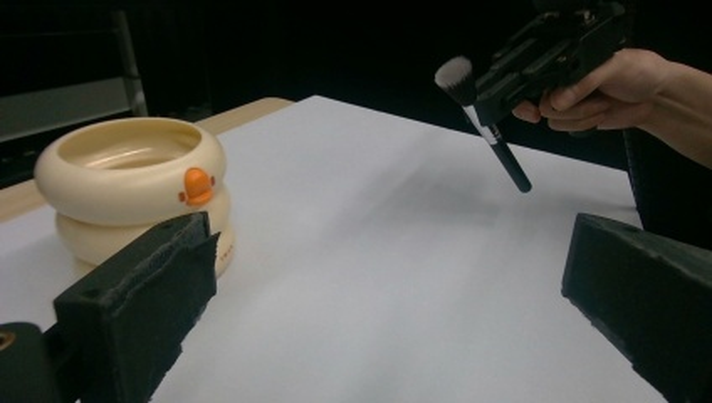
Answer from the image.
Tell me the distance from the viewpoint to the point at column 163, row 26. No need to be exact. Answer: Roughly 1947 millimeters from the viewpoint.
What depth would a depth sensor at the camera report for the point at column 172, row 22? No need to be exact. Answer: Roughly 1974 millimeters.
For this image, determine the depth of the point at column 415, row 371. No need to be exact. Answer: That's 222 millimeters.
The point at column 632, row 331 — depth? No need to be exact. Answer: Estimated at 71 millimeters.
